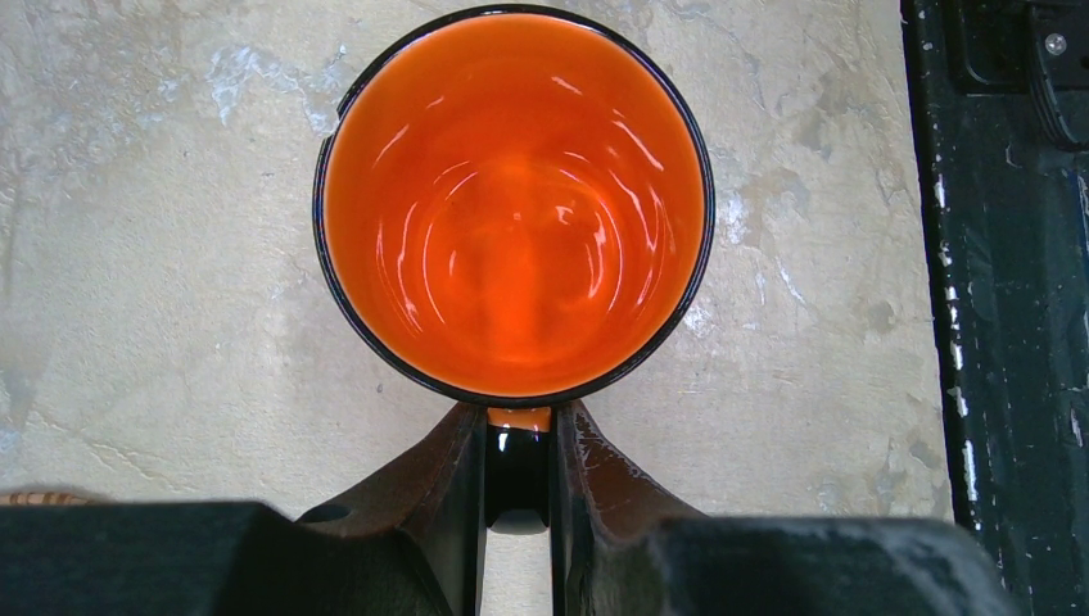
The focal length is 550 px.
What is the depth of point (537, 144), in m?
0.150
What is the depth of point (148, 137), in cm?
20.7
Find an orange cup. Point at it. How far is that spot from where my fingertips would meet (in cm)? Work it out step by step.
Where the fingertips would meet: at (523, 406), depth: about 14.8 cm
Orange cup: at (515, 191), depth: about 15.5 cm
Ahead = object depth - fingertip depth = 15.5 - 14.8 = 0.7 cm
Right of the fingertips: about -0.3 cm
Down from the fingertips: about -5.9 cm
Total distance = sqrt(ahead^2 + right^2 + down^2) = sqrt(0.7^2 + (-0.3)^2 + (-5.9)^2) = 5.9 cm
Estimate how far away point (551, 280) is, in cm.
15.4
